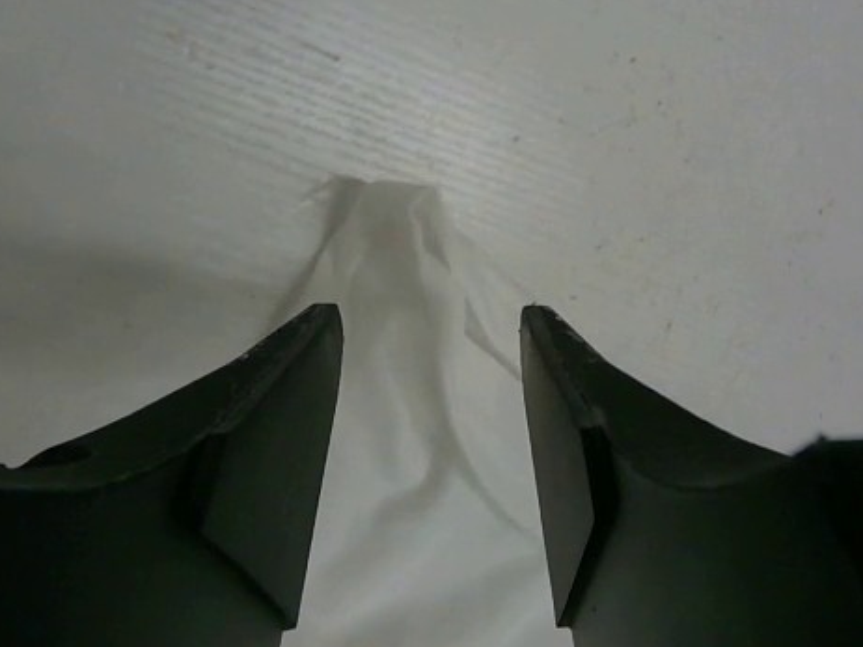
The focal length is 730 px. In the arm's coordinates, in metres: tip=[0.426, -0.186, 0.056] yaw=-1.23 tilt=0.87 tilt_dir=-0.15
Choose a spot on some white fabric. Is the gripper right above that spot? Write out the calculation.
White fabric: at (429, 567)
Spot straight below the gripper: (352, 287)
Offset right in the picture: about 0.023 m
Offset up in the picture: about -0.086 m
Picture right, in the arm's axes = (cos(yaw), sin(yaw)) = (cos(-1.23), sin(-1.23)) = (0.334, -0.942)
Picture up, in the arm's axes = (-sin(yaw), cos(yaw)) = (0.942, 0.334)
Move = offset right * picture right + offset up * picture up = 0.023 * (0.334, -0.942) + (-0.086) * (0.942, 0.334) = (-0.073, -0.050) m
Target = tip + move = (0.426, -0.186) + (-0.073, -0.050) = (0.353, -0.236) m
Length of the move = sqrt((-0.073)^2 + (-0.050)^2) = 0.088 m
Lined up (within 0.02 m)? 0.088 >= 0.02, so no
